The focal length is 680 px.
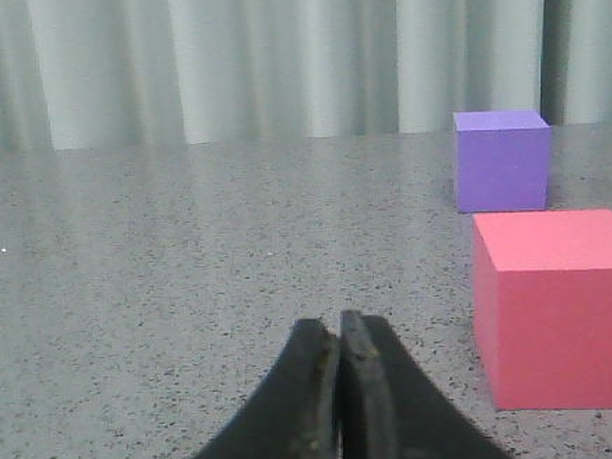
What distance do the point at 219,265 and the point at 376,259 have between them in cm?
9.7

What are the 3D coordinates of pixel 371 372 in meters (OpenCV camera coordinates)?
(0.009, 0.020, 0.098)

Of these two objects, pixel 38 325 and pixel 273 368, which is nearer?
pixel 273 368

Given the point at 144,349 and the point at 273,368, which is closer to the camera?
the point at 273,368

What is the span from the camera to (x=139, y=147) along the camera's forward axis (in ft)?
2.439

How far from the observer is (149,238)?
18.89 inches

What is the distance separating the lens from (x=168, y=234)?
1.593ft

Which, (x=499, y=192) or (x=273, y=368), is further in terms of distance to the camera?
(x=499, y=192)

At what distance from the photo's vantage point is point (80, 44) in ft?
2.345

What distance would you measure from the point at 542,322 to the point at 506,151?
22.7 cm

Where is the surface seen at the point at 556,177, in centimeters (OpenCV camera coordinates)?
(19.9, -4.2, 53.7)

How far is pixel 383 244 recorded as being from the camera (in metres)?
0.438

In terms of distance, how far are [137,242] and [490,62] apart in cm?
42.6

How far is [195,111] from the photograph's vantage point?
727mm

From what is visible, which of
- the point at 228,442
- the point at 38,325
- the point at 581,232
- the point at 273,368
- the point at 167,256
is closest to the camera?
the point at 228,442

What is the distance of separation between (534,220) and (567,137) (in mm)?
397

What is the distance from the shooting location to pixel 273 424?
0.084 metres

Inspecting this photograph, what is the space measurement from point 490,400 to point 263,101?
0.522 m

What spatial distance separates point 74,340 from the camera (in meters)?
0.354

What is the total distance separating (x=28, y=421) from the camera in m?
0.292

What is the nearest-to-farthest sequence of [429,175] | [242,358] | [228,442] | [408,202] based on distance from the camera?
[228,442], [242,358], [408,202], [429,175]

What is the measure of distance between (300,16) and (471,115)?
26.5 cm

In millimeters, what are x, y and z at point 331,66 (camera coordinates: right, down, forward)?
(26, -167, 699)
